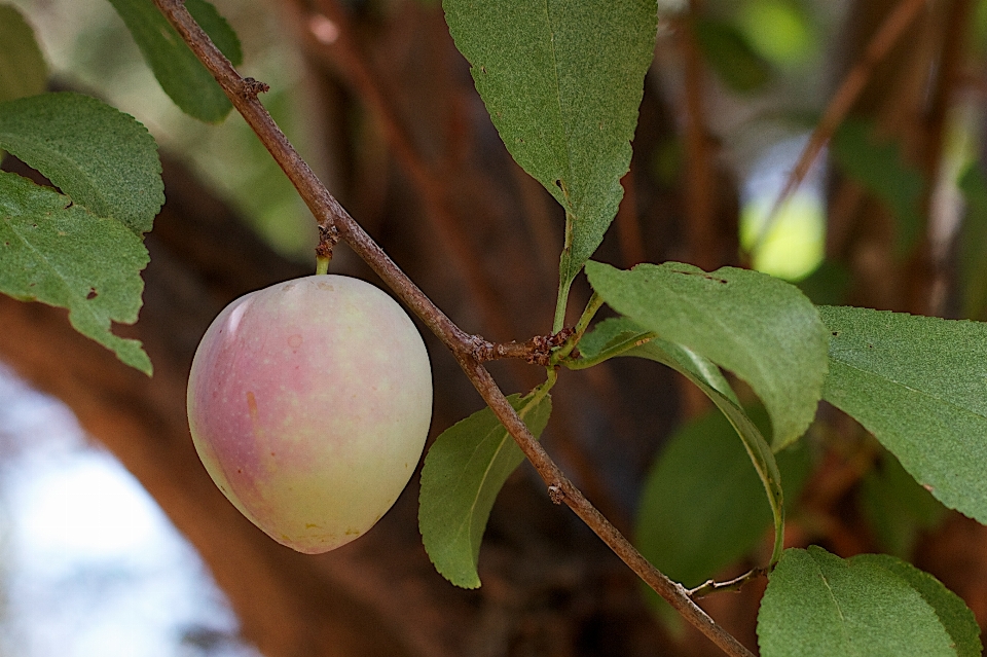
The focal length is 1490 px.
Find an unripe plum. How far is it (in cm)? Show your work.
Pixel: (311, 406)
Edges: (304, 550), (319, 275)
Size in pixels = sqrt((319 - 304)**2 + (550 - 275)**2) = 275 px
Physical size ~ 4.2 cm
Distance = focal length * physical size / size in pixels = 1490 * 4.2 / 275 = 22.8 cm
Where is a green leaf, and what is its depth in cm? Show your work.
Pixel: (732, 330)
Edges: (588, 262), (823, 379)
Size in pixels = sqrt((823 - 588)**2 + (379 - 262)**2) = 263 px
Physical size ~ 3.6 cm
Distance = focal length * physical size / size in pixels = 1490 * 3.6 / 263 = 20.4 cm
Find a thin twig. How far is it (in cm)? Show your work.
Pixel: (726, 584)
Edges: (689, 594), (767, 571)
Size in pixels = sqrt((767 - 689)**2 + (594 - 571)**2) = 81 px
Physical size ~ 1.4 cm
Distance = focal length * physical size / size in pixels = 1490 * 1.4 / 81 = 25.8 cm
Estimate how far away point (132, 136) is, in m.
0.249
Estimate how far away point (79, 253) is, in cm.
21.6
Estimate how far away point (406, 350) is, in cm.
23.2
